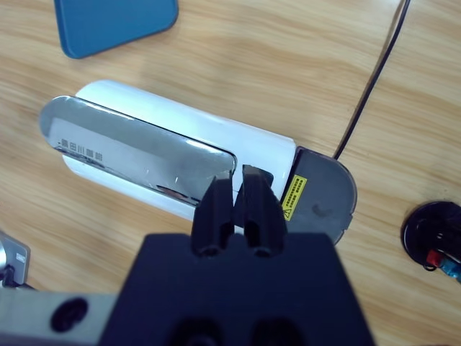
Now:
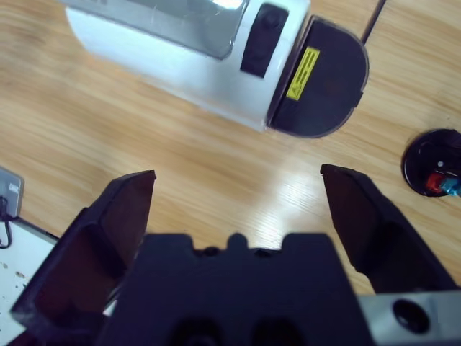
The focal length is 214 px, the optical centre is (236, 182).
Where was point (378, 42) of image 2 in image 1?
[369, 120]
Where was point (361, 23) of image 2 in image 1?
[350, 103]
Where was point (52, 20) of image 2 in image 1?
hidden
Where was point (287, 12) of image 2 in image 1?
[271, 177]
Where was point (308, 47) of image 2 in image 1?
[296, 175]
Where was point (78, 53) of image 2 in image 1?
hidden
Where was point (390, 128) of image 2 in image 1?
[387, 201]
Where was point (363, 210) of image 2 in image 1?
on the gripper
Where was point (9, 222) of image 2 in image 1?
[17, 287]
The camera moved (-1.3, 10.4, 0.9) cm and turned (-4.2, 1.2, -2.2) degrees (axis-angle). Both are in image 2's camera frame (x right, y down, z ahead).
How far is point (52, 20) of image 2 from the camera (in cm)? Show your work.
Match in image 1: hidden, so can't triangulate
Depth ≈ 39.3 cm
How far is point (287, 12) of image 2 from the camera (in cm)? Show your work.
Match in image 1: (271, 177)
Lens distortion: small
With the camera's turn undone = (271, 177) rotated by (4.2, -1.2, 2.2) degrees = (267, 163)
Disparity in y = 163 − 12 = 151 px
Pixels from centre = 163 − 182 = -19 px
Depth = (focal length × move down − pixels from centre × move ahead) ÷ disparity = (214 × 10.4 − (-19) × 0.9) ÷ 151 = (2225.6 − (-17.1)) ÷ 151 = 2242.7 ÷ 151 = 14.9 cm
